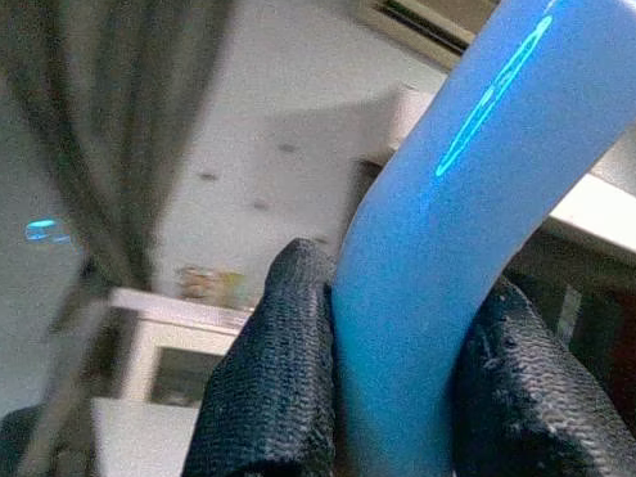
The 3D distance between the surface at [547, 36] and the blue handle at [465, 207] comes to 2.4 centimetres.
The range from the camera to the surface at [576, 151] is 6.9 centimetres.
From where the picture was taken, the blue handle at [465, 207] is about 6.8 centimetres away.
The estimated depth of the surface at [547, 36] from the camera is 6.4 centimetres.
